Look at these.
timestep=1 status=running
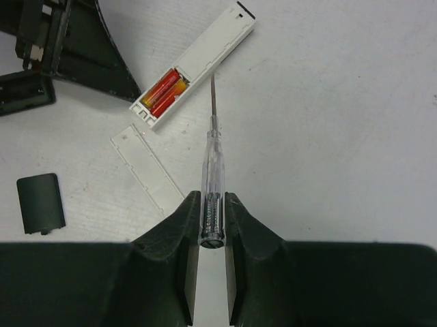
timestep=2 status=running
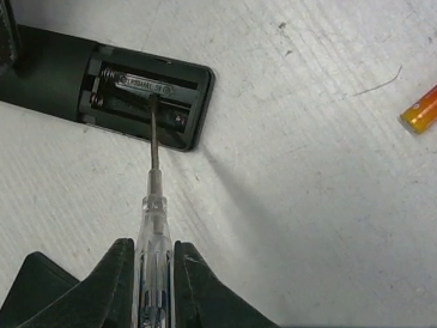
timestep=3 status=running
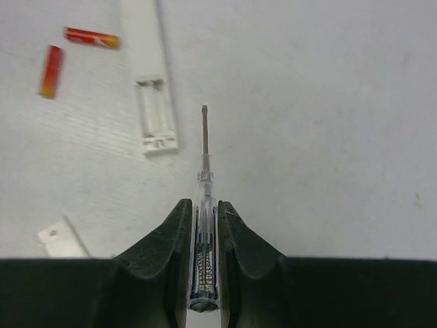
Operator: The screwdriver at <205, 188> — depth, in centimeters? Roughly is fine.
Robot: 15
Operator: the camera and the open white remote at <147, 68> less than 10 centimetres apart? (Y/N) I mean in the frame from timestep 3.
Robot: N
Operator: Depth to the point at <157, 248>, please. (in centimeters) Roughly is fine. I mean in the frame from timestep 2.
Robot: 14
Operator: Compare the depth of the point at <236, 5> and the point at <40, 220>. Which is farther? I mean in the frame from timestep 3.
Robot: point at <236, 5>
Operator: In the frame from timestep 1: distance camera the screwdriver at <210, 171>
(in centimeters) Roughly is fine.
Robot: 15
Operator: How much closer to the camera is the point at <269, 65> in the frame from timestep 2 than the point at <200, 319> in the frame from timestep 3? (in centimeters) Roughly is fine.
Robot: 6
